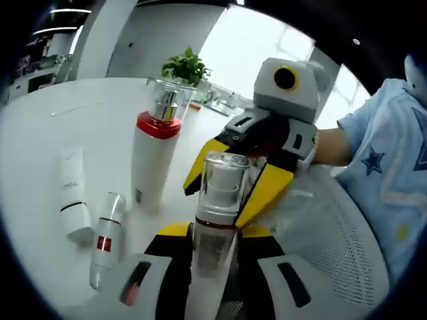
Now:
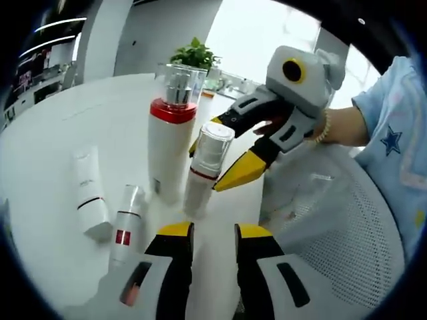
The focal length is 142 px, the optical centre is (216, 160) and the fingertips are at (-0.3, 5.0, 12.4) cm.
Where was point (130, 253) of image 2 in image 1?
[111, 259]
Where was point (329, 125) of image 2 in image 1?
[317, 143]
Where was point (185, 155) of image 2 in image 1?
[167, 169]
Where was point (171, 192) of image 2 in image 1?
[152, 203]
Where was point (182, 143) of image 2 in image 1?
[165, 158]
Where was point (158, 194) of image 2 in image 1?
[139, 204]
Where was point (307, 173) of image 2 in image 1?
[291, 188]
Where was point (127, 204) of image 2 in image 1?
[108, 211]
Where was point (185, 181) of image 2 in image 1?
[166, 194]
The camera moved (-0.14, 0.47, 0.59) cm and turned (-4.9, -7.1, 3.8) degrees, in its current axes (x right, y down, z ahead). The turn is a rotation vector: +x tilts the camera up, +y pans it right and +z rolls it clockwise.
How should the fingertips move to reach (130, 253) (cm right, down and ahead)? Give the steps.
Same point in image 1: (111, 259)
Lens distortion: too large to triangulate
Depth by eye ≈ 9.4 cm
Right of the camera ≈ -8.0 cm
Down from the camera ≈ 8.8 cm
Offset = (right, down, depth) - fingertips = (-8.0, 8.8, 9.4) - (-0.3, 5.0, 12.4) = (-7.7, 3.8, -3.0) cm
Would the fingertips close on that exact spot? no
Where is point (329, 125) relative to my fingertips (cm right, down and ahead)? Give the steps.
Same point in image 1: (317, 143)
Lens distortion: too large to triangulate
Depth by eye ≈ 17.7 cm
Right of the camera ≈ 19.2 cm
Down from the camera ≈ -5.9 cm
Offset = (right, down, depth) - fingertips = (19.2, -5.9, 17.7) - (-0.3, 5.0, 12.4) = (19.5, -10.9, 5.3) cm
Would the fingertips close on that exact spot? no
